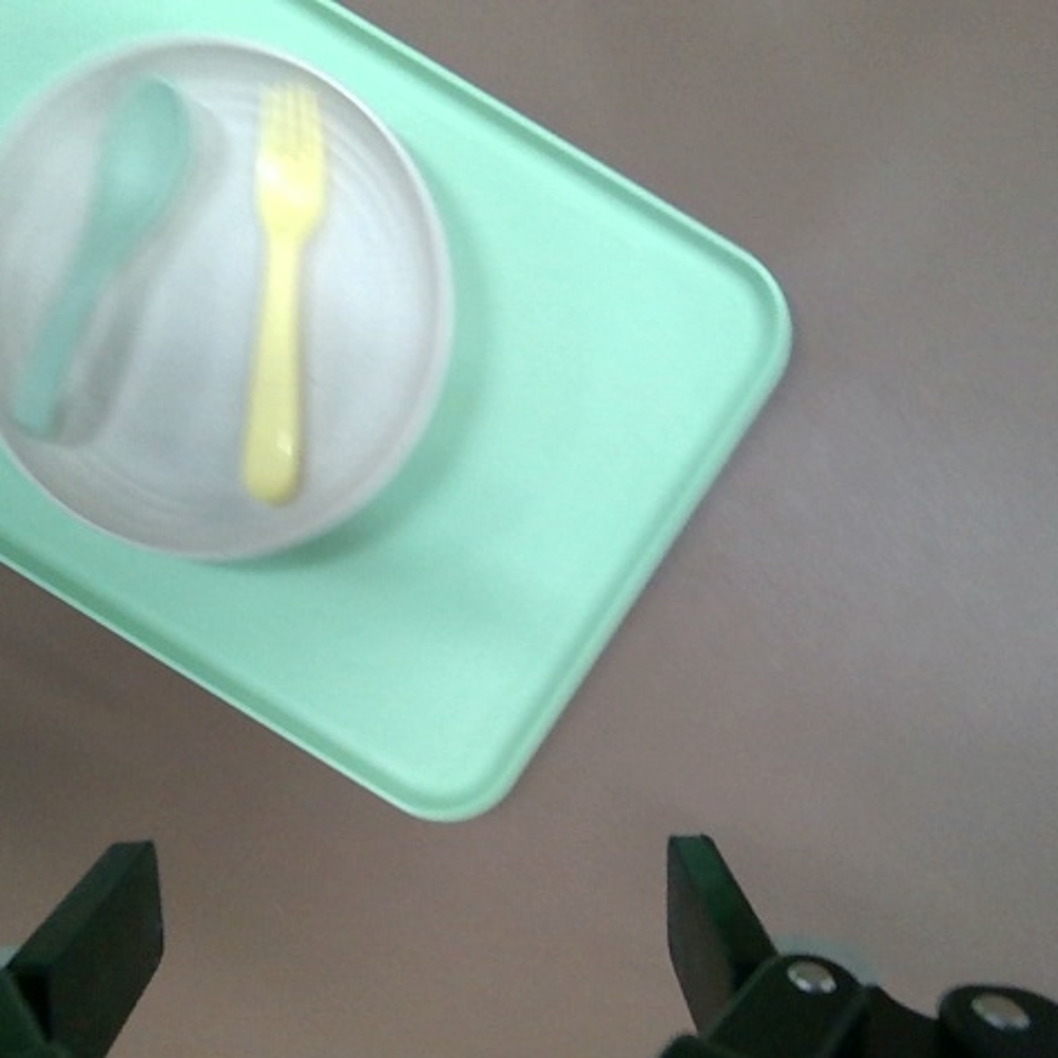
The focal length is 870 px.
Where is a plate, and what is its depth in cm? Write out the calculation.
Pixel: (141, 456)
Opposite edges: (106, 530), (305, 65)
Apparent size = sqrt((305 - 106)^2 + (530 - 65)^2) = 506 px
True size ≈ 20.3 cm
Depth = focal length * true size / apparent size = 870 * 20.3 / 506 = 34.9 cm
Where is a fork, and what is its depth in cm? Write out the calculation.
Pixel: (291, 168)
Opposite edges: (276, 503), (295, 86)
Apparent size = sqrt((295 - 276)^2 + (503 - 86)^2) = 417 px
True size ≈ 16.4 cm
Depth = focal length * true size / apparent size = 870 * 16.4 / 417 = 34.2 cm
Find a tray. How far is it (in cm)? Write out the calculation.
Pixel: (418, 641)
Opposite edges: (77, 607), (415, 55)
Apparent size = sqrt((415 - 77)^2 + (607 - 55)^2) = 647 px
True size ≈ 27.1 cm
Depth = focal length * true size / apparent size = 870 * 27.1 / 647 = 36.4 cm
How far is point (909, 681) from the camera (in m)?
0.355
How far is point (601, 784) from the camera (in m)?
0.371
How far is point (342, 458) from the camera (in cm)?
36.2
